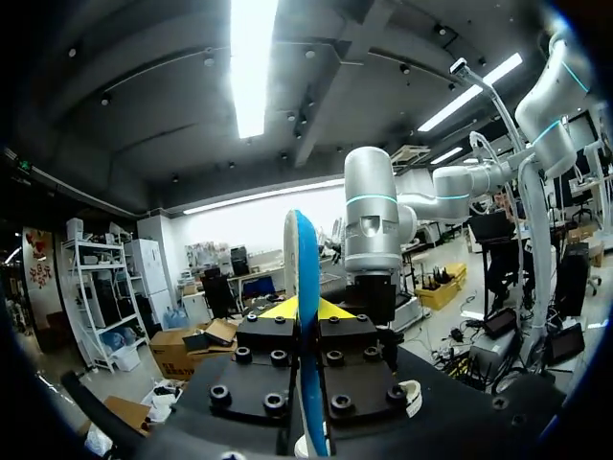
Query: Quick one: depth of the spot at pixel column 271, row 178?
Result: 15.5 ft.
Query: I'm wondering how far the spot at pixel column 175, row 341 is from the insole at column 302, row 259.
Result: 5.9 ft.
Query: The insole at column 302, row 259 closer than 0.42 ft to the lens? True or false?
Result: True.
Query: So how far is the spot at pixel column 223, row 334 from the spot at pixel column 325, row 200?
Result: 14.5 ft.
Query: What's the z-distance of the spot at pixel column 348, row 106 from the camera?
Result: 11.0 ft.
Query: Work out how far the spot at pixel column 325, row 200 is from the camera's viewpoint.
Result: 17.3 ft.
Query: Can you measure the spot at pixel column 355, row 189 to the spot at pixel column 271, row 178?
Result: 15.1 ft.
